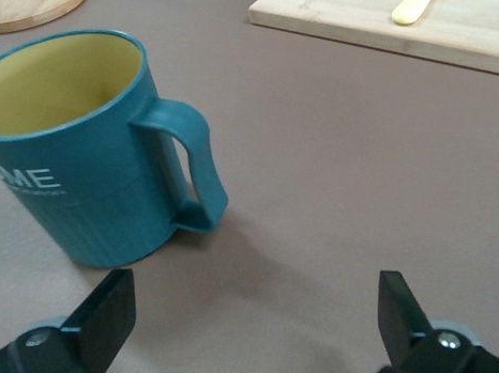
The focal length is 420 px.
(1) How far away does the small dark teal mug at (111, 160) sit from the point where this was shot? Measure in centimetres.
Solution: 17.2 centimetres
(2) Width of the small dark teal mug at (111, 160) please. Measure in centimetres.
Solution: 7.5 centimetres
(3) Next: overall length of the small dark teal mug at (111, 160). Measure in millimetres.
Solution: 121 millimetres
